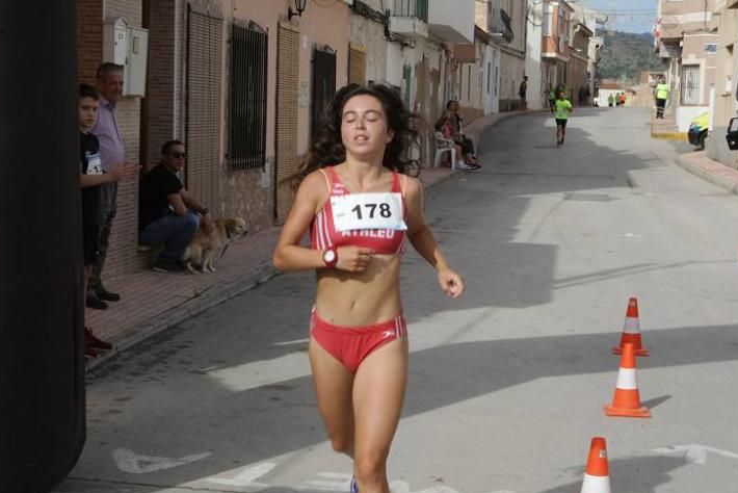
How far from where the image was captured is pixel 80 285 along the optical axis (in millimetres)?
5491

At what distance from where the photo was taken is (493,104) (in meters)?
67.9

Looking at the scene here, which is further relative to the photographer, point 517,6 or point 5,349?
point 517,6

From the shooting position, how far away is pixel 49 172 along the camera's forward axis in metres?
5.18

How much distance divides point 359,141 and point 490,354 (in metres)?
5.02

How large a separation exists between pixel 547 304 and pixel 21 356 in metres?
7.45

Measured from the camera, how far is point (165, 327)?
33.2 ft

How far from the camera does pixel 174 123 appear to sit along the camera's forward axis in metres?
13.6

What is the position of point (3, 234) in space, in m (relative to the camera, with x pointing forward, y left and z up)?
(5.00, 1.41, 0.05)

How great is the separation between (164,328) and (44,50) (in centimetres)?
519

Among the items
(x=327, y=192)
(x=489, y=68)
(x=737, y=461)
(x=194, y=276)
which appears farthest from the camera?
(x=489, y=68)

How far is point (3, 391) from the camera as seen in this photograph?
5.06m

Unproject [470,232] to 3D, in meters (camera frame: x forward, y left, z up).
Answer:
(18.43, -1.43, 0.20)

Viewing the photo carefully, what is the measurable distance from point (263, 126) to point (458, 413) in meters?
10.7

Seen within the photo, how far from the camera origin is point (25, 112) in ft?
16.5

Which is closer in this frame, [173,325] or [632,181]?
[173,325]

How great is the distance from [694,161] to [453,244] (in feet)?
64.5

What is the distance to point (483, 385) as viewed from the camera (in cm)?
831

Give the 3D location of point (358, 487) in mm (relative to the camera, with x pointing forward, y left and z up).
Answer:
(4444, 37, -823)

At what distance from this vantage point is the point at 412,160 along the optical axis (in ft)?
16.8

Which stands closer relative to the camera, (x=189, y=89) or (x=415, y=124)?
(x=415, y=124)

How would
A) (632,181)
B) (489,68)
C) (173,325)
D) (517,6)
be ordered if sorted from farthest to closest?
1. (517,6)
2. (489,68)
3. (632,181)
4. (173,325)

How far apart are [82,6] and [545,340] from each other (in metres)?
5.00
